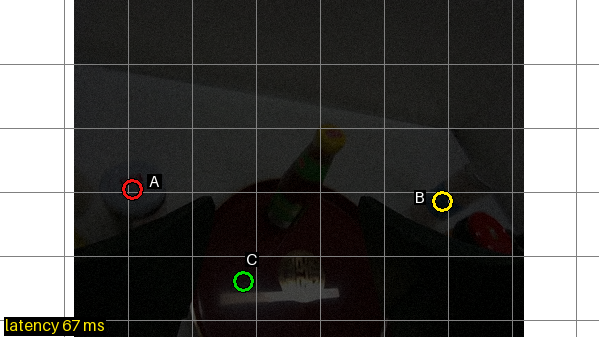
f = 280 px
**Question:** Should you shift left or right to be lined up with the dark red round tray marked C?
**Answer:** Left

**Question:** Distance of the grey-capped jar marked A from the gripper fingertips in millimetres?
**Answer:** Approx. 211 mm

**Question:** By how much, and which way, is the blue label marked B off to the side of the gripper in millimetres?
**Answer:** Right 263 mm

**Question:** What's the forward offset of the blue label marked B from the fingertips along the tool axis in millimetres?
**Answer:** Approx. 178 mm

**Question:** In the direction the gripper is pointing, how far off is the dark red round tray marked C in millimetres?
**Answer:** Approx. 34 mm

